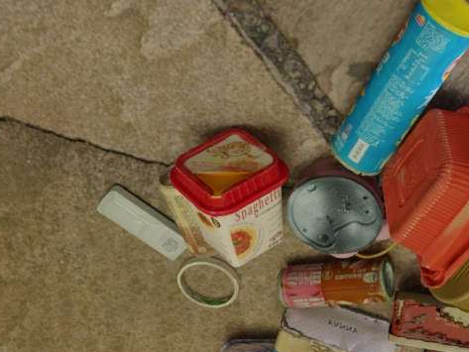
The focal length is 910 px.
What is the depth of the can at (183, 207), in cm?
114.5
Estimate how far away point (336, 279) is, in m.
1.16
